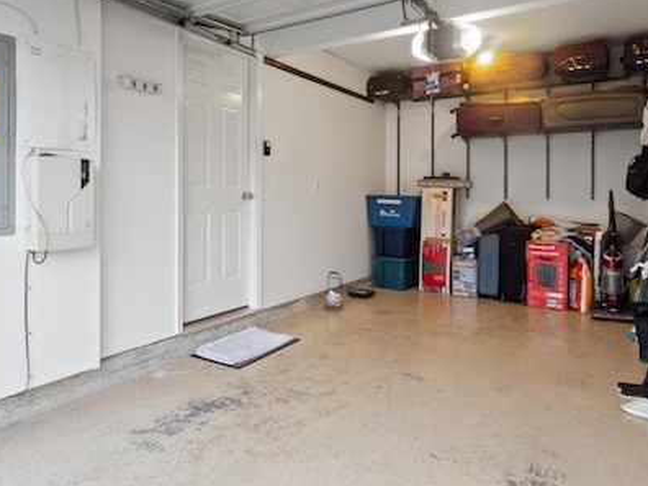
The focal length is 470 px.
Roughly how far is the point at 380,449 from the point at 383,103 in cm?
507

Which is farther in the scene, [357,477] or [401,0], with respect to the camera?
[401,0]

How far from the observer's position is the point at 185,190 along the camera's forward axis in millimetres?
3608

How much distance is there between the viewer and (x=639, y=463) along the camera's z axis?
2231 millimetres

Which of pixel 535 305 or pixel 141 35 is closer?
pixel 141 35

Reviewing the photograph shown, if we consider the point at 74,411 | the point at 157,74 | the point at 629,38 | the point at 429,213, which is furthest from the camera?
the point at 429,213

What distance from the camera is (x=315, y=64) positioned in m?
4.95

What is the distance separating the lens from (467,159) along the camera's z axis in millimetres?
6103

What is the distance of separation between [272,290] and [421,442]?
241 centimetres

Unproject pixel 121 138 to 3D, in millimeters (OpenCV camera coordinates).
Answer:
(-1328, -689, 2984)

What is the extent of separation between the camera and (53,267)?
2.61 metres

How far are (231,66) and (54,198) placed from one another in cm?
207

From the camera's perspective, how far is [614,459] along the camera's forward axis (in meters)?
2.27

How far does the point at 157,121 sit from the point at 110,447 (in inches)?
81.2

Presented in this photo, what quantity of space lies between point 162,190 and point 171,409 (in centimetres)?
148

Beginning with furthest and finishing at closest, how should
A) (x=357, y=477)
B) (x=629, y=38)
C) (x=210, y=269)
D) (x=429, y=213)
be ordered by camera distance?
1. (x=429, y=213)
2. (x=629, y=38)
3. (x=210, y=269)
4. (x=357, y=477)

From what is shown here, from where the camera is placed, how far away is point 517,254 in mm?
5352

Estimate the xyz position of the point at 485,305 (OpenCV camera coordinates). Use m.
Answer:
(1.70, 0.65, 5.26)

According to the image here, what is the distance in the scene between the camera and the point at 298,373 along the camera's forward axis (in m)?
3.21

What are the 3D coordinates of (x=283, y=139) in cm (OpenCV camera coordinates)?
(-40, -102, 457)

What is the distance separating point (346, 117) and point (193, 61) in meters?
2.36

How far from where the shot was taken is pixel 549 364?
3470mm

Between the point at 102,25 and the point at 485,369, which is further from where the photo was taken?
the point at 485,369
